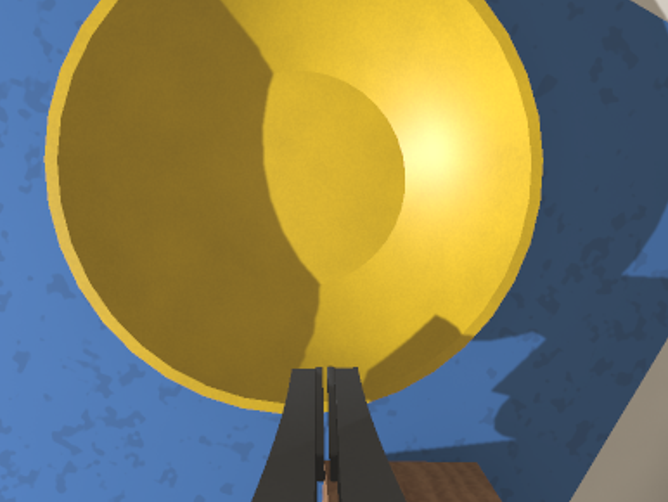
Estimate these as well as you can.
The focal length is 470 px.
the point at (480, 212) camera distance	5 in
measured depth of the bowl located at (293, 160)	6 in
deeper of the point at (651, 407) and the point at (525, 146)	The point at (651, 407)
